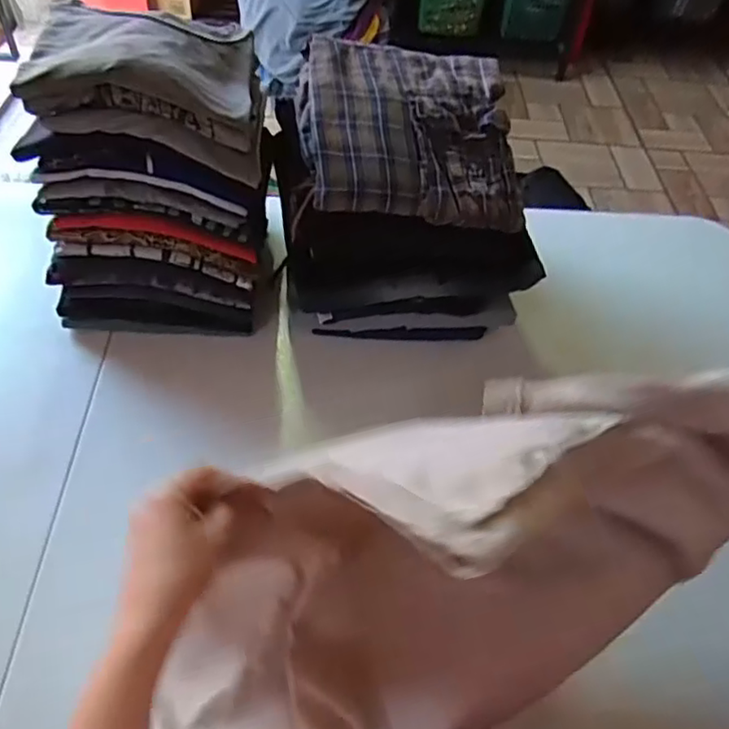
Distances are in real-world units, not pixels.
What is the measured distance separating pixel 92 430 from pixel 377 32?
1.884 metres

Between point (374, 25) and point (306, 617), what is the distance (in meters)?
2.085

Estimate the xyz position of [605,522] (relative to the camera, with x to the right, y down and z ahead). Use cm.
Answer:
(17.9, 11.7, 46.2)

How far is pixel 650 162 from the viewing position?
7.890ft

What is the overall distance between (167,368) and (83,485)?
0.558 feet

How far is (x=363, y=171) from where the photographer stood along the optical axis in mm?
606

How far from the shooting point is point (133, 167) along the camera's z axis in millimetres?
598

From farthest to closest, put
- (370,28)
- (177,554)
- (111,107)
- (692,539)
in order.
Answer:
(370,28), (111,107), (692,539), (177,554)

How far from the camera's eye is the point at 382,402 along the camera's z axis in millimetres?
794

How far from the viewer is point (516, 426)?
16.11 inches

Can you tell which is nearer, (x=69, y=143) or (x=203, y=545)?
(x=203, y=545)

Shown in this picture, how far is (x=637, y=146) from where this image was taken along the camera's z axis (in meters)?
2.466

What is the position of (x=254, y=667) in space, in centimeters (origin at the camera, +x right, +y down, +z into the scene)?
(-8.1, 22.2, 45.8)

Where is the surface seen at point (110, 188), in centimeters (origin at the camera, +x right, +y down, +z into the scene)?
(-25.4, -17.6, 62.4)

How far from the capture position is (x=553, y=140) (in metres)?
2.407

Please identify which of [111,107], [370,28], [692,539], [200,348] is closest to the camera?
[692,539]

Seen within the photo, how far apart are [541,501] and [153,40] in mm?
553

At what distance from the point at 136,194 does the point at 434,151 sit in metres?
0.305

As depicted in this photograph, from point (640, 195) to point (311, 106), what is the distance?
1.932 meters

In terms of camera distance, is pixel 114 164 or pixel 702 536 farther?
pixel 114 164

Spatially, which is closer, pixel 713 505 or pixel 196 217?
pixel 713 505

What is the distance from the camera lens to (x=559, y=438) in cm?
39.5

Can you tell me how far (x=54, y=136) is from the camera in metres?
0.581
